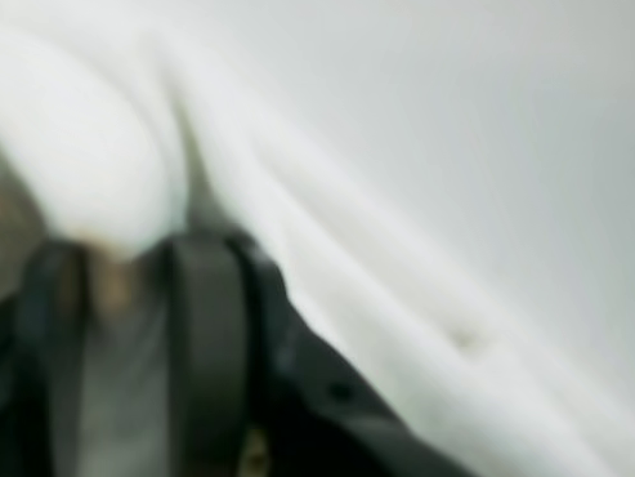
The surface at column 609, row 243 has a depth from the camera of 13 cm.
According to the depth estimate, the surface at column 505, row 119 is 13 cm from the camera.
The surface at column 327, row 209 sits 12 cm from the camera.
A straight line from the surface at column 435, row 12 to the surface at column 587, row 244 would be 5 cm long.
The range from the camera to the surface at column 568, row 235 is 13 cm.
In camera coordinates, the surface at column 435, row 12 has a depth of 13 cm.
